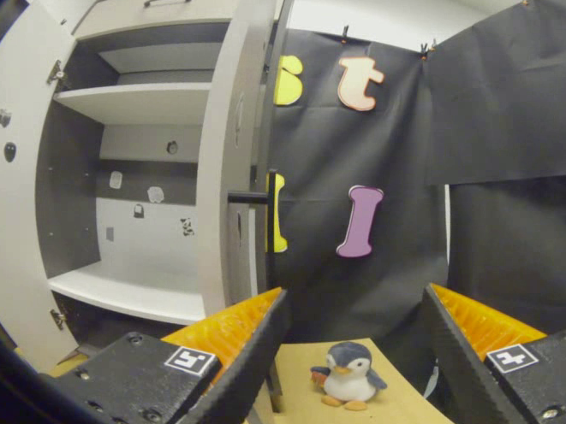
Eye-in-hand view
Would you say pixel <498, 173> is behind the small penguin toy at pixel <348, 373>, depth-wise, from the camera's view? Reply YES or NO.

YES.

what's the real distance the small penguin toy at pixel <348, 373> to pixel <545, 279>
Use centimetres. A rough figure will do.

59 centimetres.

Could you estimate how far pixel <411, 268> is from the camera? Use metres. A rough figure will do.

1.00 metres.

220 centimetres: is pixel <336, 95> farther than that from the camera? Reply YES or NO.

NO.

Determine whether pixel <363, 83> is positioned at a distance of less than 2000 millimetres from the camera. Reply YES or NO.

YES.

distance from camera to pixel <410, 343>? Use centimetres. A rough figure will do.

100 centimetres.

